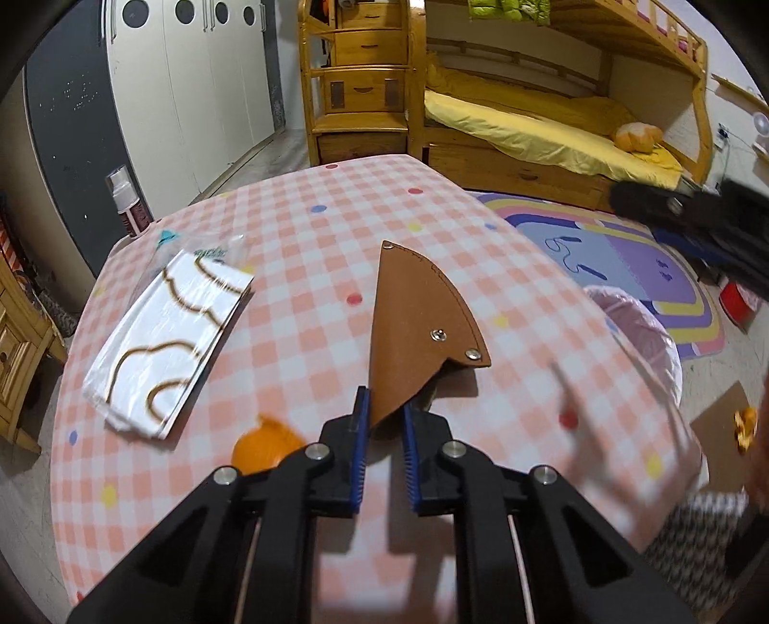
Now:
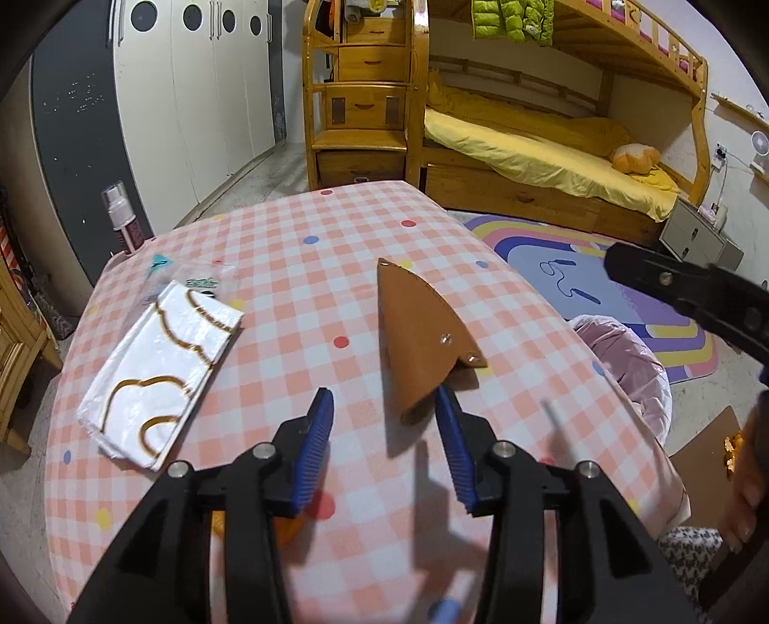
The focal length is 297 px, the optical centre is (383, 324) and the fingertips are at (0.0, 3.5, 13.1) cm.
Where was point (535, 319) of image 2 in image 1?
[547, 278]
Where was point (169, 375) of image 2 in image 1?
[178, 339]
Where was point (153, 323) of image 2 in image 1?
[161, 291]
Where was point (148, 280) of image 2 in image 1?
[155, 256]
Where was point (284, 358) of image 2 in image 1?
[297, 317]
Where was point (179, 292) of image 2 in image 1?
[187, 260]
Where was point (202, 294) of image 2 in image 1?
[211, 261]
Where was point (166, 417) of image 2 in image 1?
[175, 382]
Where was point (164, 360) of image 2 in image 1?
[173, 326]
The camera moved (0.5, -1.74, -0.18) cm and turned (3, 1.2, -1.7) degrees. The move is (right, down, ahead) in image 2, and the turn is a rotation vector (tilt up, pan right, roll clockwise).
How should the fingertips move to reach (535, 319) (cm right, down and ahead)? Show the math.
Match in image 1: (547, 278)
Lens distortion: too large to triangulate
Depth by eye: about 20.0 cm
Right of the camera: about 11.3 cm
Down from the camera: about -0.4 cm
From the fingertips = (right, down, depth) - fingertips = (11.3, -0.4, 20.0) - (0.0, 3.5, 13.1) = (11.3, -3.9, 6.9) cm
Would closing now pinch that exact spot? no
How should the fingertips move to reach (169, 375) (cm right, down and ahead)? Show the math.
Match in image 1: (178, 339)
Lens distortion: too large to triangulate
Depth by eye: about 13.7 cm
Right of the camera: about -12.4 cm
Down from the camera: about 2.9 cm
From the fingertips = (right, down, depth) - fingertips = (-12.4, 2.9, 13.7) - (0.0, 3.5, 13.1) = (-12.4, -0.6, 0.6) cm
Would closing now pinch that exact spot? no
